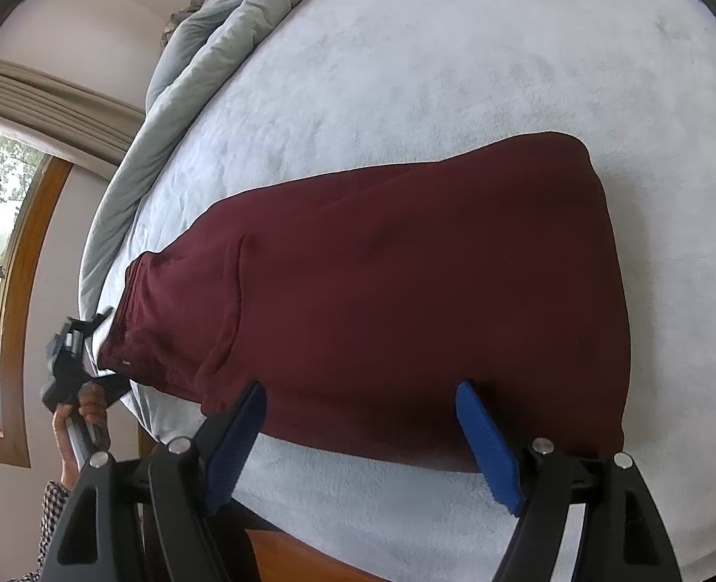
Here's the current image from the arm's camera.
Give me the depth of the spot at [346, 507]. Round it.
About 17 cm
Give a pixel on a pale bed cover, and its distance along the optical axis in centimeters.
[461, 80], 21 cm
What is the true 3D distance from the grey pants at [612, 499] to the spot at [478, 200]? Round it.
I can't see the grey pants here.
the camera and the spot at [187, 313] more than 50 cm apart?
Nope
